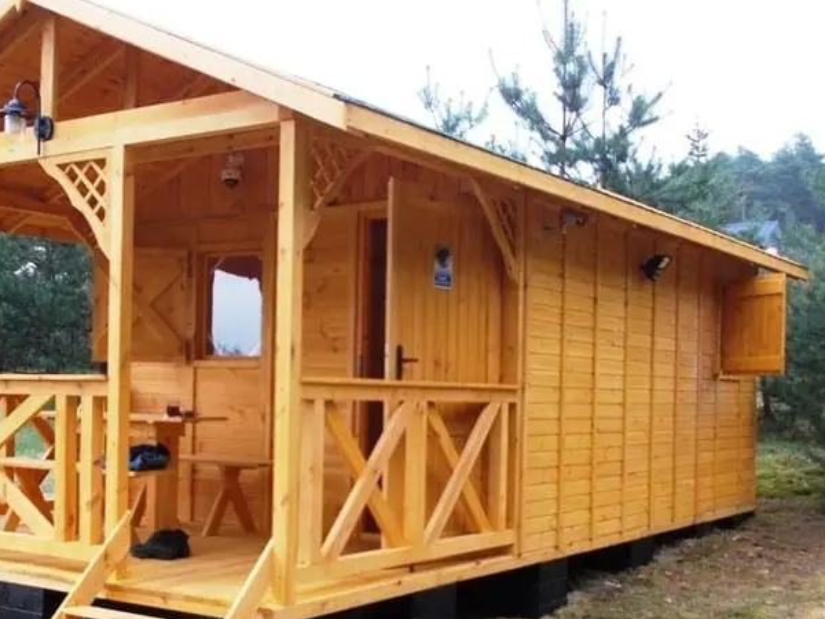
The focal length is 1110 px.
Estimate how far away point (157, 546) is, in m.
5.543
